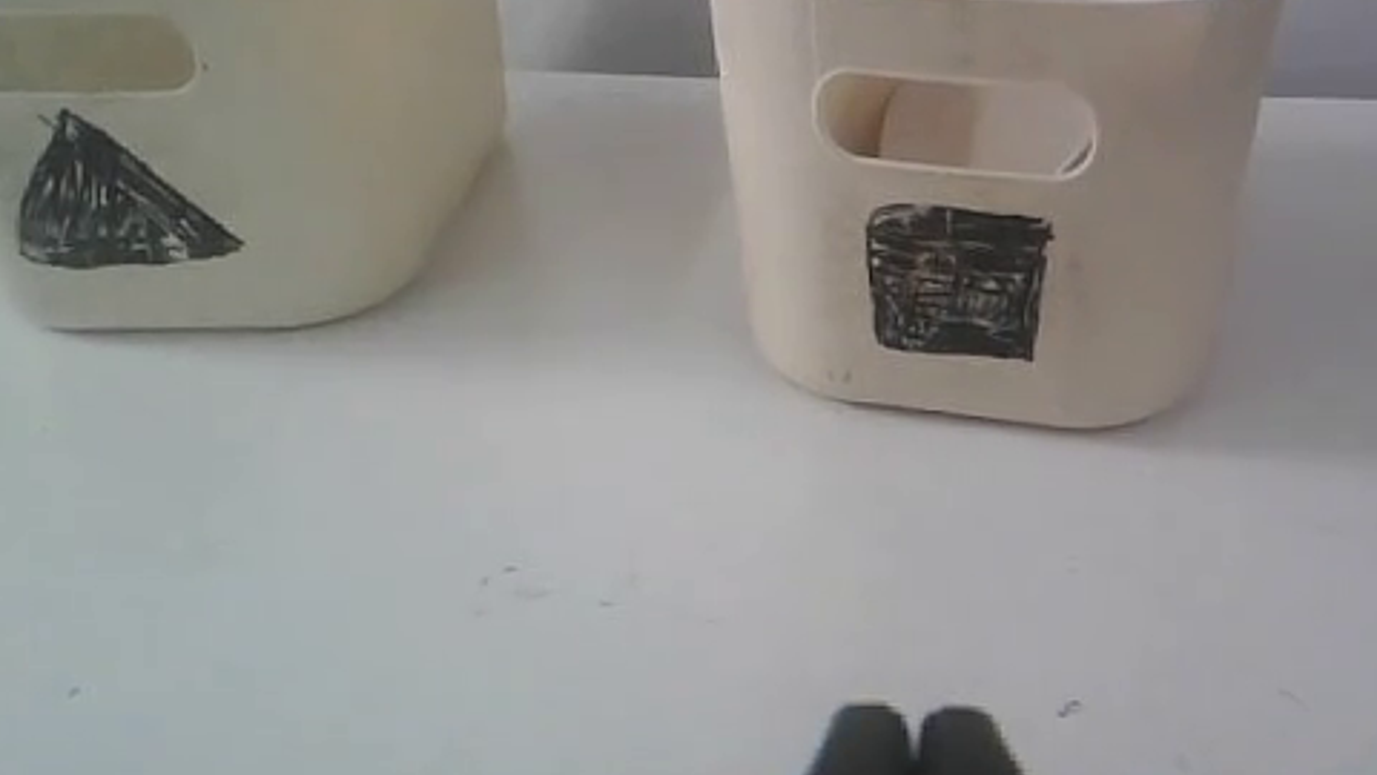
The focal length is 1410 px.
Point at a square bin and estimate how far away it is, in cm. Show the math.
Location: (988, 228)
Endpoints: (724, 78), (1251, 140)
Size in the image = √((1251 − 724)² + (140 − 78)²) = 531 px
Actual size ≈ 15.5 cm
Depth = focal length × actual size ÷ size in the image = 1410 × 15.5 ÷ 531 = 41.2 cm
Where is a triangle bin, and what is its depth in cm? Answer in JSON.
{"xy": [213, 84], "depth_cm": 48.1}
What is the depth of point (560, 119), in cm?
71.6
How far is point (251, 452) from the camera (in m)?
0.469
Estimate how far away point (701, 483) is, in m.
0.451
